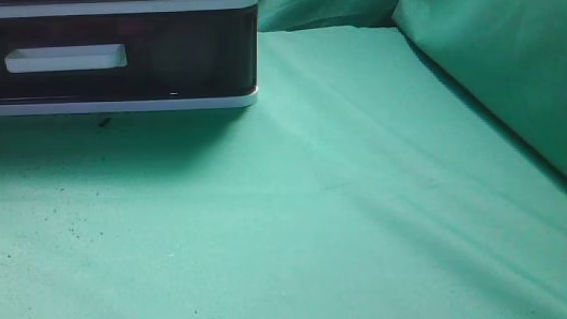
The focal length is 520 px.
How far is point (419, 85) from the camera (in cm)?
51.4
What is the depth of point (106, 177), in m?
0.411
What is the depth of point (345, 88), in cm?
51.6
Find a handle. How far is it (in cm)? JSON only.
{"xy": [102, 56], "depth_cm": 43.7}
